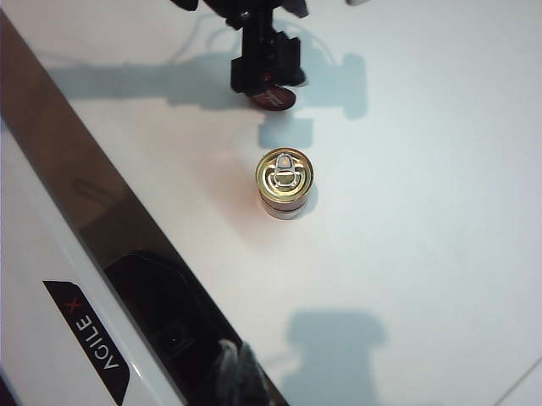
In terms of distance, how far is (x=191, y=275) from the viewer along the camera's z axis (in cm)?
40.5

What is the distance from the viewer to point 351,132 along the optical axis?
0.446 m

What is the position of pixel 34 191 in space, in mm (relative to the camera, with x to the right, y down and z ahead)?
(-267, -11, 428)

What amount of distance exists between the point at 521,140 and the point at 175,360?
0.876 meters

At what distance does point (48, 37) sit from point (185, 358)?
769 millimetres

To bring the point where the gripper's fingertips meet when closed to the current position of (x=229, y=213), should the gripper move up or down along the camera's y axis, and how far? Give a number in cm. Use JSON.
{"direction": "up", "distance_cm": 2.4}

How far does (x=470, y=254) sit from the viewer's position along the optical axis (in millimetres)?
409

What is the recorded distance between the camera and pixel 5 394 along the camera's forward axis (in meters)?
0.366

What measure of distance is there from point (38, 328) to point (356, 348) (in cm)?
32.0

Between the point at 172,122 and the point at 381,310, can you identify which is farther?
the point at 172,122

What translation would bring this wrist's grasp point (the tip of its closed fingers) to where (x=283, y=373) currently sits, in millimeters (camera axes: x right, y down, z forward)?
(16, 131, 283)

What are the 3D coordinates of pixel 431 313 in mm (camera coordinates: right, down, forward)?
(158, 114, 394)

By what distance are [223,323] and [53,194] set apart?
0.775 feet

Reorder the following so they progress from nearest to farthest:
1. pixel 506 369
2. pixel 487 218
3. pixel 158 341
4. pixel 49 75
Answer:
pixel 506 369, pixel 487 218, pixel 49 75, pixel 158 341

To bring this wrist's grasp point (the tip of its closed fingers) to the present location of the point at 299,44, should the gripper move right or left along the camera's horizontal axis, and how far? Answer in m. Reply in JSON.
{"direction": "right", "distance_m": 0.028}

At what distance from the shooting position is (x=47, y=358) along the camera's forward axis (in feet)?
1.252

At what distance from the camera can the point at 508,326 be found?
0.390m

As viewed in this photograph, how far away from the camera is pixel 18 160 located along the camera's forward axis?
43.8 centimetres

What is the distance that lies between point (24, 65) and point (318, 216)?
1.312 ft

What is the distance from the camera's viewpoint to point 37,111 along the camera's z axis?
453mm

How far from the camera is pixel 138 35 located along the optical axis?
0.480 meters

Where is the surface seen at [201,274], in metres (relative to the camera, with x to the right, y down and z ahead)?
(-0.077, 0.076, 0.404)

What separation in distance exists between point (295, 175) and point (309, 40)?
215 millimetres

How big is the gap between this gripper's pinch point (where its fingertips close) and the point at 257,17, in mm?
258

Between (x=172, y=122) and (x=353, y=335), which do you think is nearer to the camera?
(x=353, y=335)

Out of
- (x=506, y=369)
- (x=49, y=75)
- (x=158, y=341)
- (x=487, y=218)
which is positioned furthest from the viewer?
(x=158, y=341)
